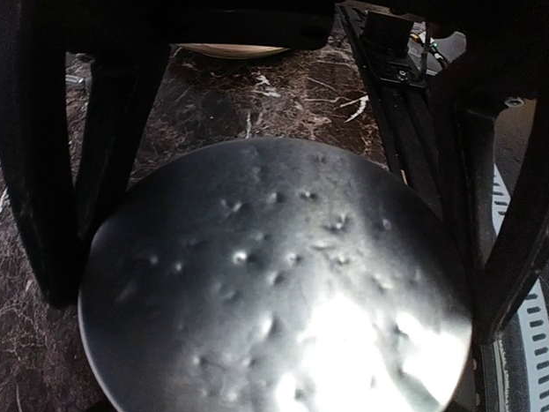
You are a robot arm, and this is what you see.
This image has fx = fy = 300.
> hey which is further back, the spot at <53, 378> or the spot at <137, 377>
The spot at <53, 378>
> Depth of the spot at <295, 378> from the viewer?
42 mm
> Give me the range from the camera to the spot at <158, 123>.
248 mm
